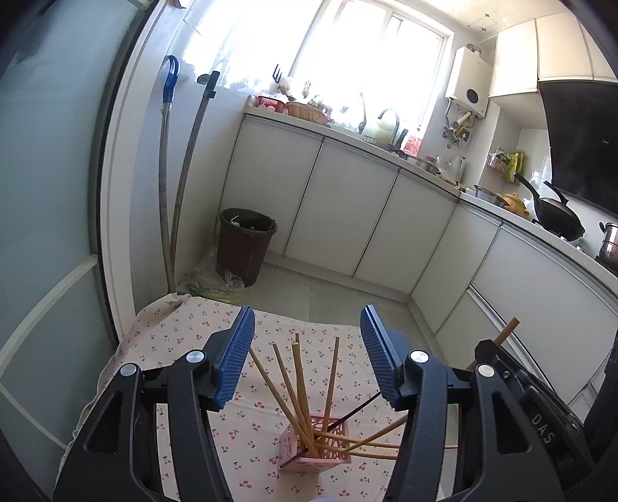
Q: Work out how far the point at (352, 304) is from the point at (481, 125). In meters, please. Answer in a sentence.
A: In the real scene, the point at (352, 304) and the point at (481, 125) are separated by 1.631m, point to point.
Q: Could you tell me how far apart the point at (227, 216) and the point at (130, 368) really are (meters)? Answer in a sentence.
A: distance from the point at (227, 216) to the point at (130, 368) is roughly 1.018m
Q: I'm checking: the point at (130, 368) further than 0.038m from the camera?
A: Yes.
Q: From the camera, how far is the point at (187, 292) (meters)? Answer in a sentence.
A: The camera's distance to the point at (187, 292) comes out to 0.860m.
